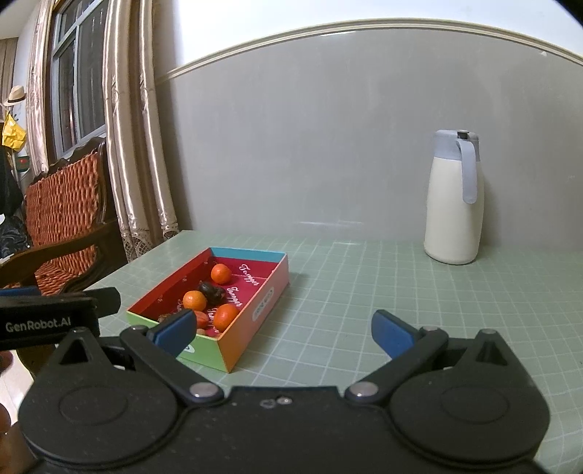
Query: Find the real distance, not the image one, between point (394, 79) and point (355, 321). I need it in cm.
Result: 52.2 cm
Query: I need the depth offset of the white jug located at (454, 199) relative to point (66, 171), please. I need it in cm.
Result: -54.1 cm
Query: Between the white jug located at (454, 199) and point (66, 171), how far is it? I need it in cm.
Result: 149.2 cm
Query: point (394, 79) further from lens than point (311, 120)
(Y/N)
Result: N
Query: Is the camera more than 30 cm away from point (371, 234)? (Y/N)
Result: Y
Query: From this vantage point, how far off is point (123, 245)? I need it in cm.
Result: 86.7 cm
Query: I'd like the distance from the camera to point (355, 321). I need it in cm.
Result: 37.0 cm
